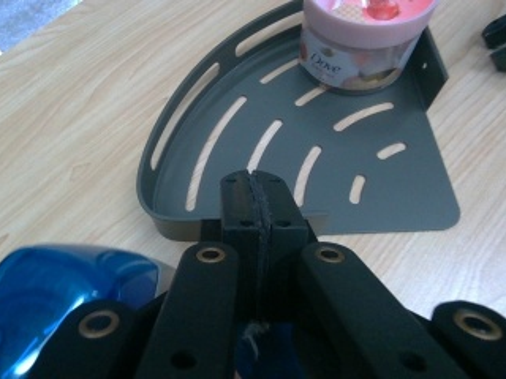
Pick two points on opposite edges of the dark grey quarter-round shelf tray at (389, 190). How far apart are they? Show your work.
Real size ≈ 21.8 cm
Edges: (156, 123), (426, 113)
Size in pixels = √((426 - 156)² + (123 - 113)²) = 270 px
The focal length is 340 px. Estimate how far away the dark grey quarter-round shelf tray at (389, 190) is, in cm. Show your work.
Distance = focal length · real size / size in pixels = 340 · 21.8 / 270 = 27.5 cm
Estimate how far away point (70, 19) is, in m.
0.384
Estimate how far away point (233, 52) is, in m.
0.302
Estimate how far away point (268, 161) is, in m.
0.274
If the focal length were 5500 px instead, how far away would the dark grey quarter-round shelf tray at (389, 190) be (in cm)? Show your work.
Distance = focal length · real size / size in pixels = 5500 · 21.8 / 270 = 444.1 cm
